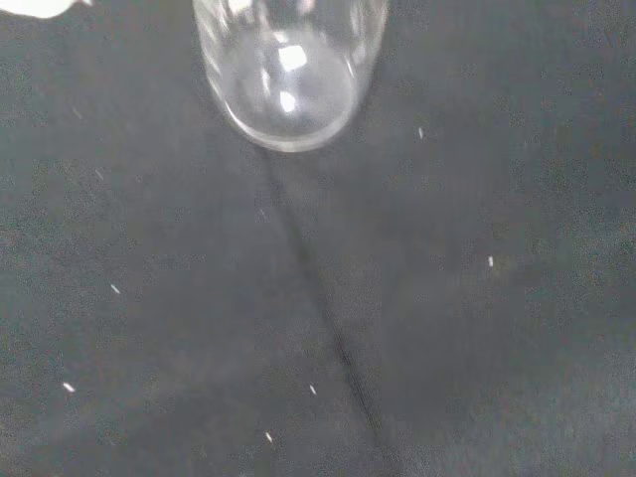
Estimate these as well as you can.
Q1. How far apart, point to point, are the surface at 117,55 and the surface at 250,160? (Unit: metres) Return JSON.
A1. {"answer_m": 0.074}

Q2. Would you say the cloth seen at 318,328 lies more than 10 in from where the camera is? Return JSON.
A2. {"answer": false}

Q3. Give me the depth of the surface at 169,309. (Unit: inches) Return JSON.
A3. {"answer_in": 8.5}

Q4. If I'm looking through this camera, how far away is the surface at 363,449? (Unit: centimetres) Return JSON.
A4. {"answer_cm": 20.2}

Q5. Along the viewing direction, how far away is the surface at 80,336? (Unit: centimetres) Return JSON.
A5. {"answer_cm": 21.0}

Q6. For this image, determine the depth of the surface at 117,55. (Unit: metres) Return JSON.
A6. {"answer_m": 0.255}

